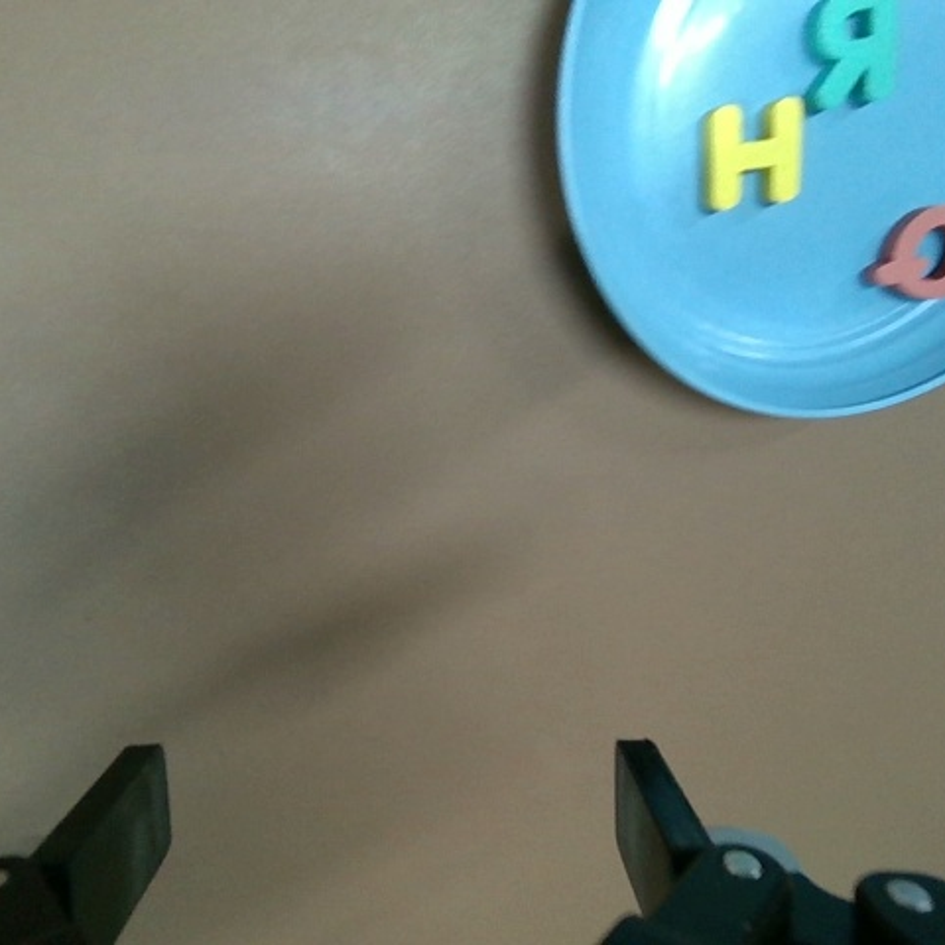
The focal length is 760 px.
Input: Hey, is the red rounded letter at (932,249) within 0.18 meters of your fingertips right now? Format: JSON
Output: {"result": false}
